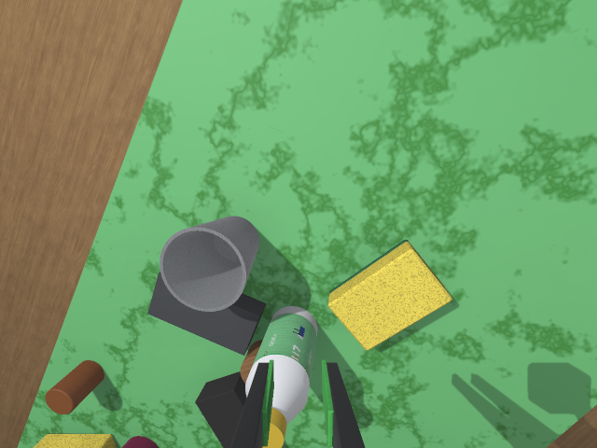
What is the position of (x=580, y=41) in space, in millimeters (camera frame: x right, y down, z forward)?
(229, -148, 260)

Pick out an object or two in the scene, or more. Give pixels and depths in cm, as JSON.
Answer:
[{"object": "sponge", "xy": [387, 296], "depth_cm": 30.7}, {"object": "bottle", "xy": [290, 366], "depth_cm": 27.0}, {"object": "box", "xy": [210, 325], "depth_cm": 34.8}, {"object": "cylinder", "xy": [75, 387], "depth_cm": 38.6}, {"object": "cup", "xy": [210, 262], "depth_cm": 33.3}]

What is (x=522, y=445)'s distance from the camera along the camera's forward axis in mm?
366

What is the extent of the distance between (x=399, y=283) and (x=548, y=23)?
0.247m

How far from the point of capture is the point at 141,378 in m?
0.421

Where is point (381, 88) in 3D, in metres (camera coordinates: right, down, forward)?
(0.076, -0.123, 0.290)

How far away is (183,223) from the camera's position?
0.353 metres

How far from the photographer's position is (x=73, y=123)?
1.314m

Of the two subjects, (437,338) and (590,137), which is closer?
(590,137)

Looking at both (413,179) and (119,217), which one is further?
(119,217)

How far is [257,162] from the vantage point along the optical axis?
324 millimetres

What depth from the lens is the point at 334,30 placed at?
0.283 metres

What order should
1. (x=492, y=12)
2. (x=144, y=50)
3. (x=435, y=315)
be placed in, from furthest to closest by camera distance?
(x=144, y=50), (x=435, y=315), (x=492, y=12)

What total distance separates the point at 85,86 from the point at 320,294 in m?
1.405

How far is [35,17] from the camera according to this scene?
1.222 meters

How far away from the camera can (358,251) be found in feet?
1.093

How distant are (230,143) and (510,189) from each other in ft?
0.889

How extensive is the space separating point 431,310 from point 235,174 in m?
0.235
